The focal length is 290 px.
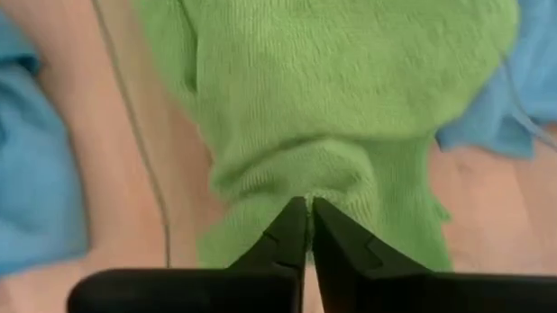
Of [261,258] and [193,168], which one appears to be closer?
[261,258]

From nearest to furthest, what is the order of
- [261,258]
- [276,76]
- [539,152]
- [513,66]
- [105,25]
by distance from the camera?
[261,258] < [276,76] < [513,66] < [105,25] < [539,152]

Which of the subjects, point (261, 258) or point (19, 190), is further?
point (19, 190)

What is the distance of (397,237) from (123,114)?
7.27 inches

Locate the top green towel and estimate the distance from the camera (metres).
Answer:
(291, 178), 0.120 metres

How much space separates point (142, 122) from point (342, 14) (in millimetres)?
145

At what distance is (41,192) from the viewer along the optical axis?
174 millimetres

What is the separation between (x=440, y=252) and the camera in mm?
151

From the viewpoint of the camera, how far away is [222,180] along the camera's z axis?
0.457 ft

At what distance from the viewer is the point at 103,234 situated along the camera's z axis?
19.6cm

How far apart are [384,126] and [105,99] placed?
0.176 meters

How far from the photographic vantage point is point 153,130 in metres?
0.198

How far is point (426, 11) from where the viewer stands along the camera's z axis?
120 mm

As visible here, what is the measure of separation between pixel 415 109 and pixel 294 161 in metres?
0.063

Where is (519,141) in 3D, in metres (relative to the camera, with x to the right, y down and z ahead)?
(0.171, -0.011, 0.203)

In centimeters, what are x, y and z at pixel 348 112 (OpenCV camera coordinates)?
(3.0, -1.9, 12.6)

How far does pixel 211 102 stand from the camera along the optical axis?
5.34 inches

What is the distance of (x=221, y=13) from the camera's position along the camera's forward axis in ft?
0.396
